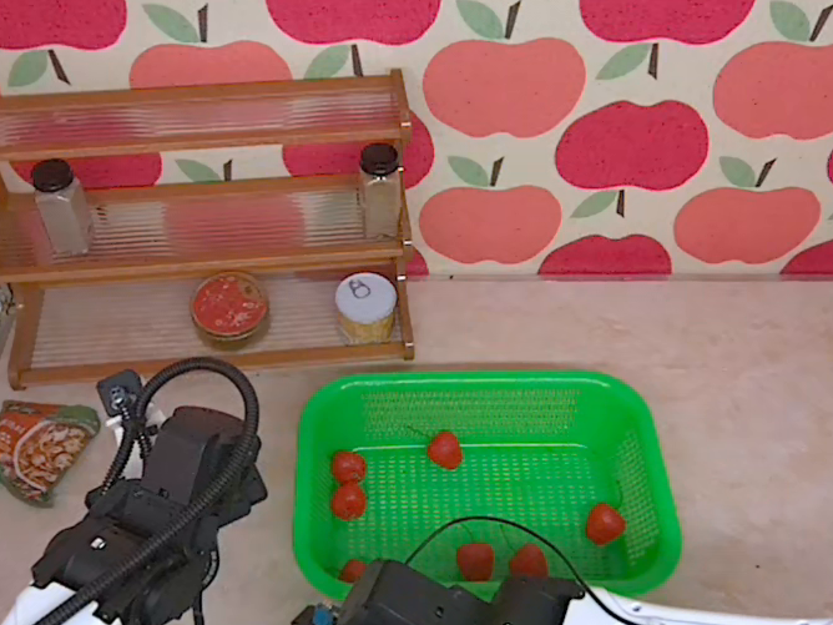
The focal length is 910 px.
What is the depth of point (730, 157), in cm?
113.2
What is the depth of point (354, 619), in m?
0.618
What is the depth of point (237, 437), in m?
0.615
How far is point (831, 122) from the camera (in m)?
1.098
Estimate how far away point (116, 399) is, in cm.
67.7
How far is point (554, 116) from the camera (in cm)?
109.4
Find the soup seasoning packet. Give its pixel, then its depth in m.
(33, 448), 1.042 m
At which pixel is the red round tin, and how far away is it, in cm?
(227, 311), 114.0 cm
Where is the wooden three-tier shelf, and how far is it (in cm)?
(193, 225), 118.4 cm
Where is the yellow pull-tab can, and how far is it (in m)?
(367, 303), 1.125 m
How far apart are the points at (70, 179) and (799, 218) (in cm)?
90.9
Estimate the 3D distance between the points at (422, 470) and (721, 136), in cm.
54.5
